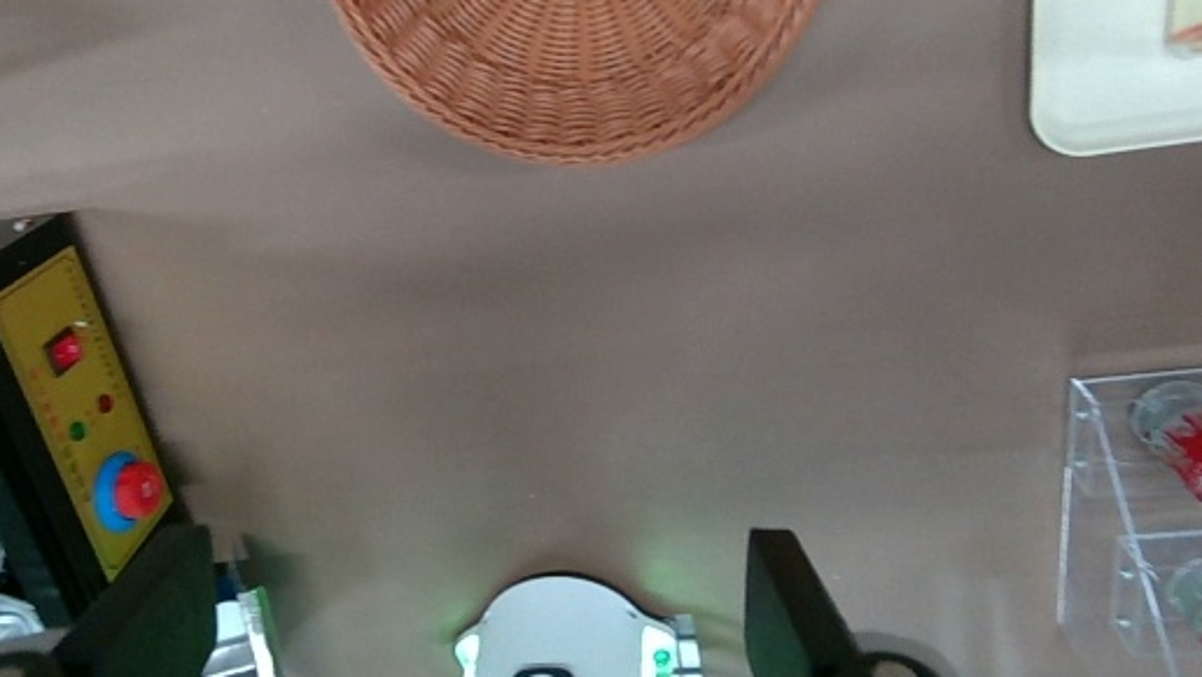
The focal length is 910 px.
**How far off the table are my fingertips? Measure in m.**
0.454

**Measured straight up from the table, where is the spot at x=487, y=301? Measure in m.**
0.000

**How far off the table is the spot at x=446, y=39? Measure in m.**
0.015

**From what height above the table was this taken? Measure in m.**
0.581

